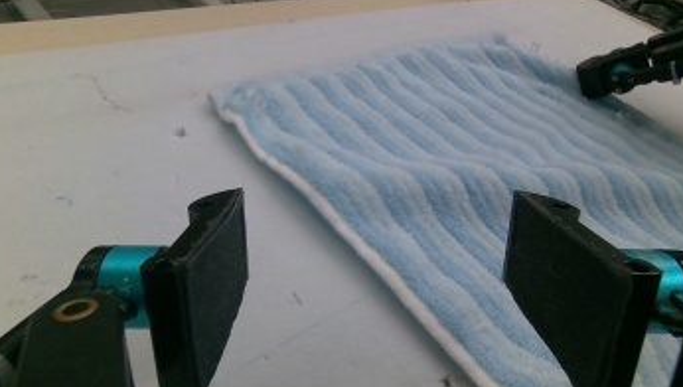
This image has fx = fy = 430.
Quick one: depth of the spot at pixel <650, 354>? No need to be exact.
Approximately 16 cm.
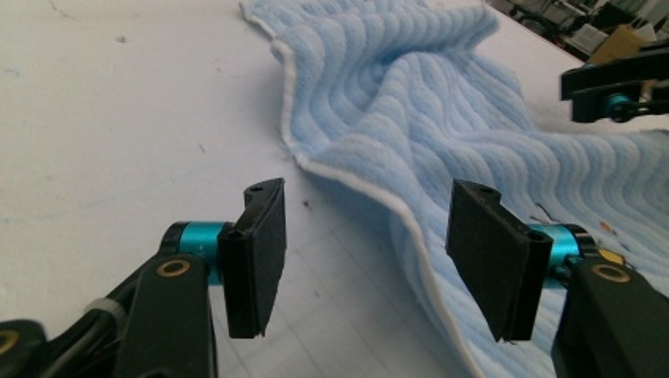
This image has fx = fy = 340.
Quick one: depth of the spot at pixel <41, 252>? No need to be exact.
Approximately 11 cm.
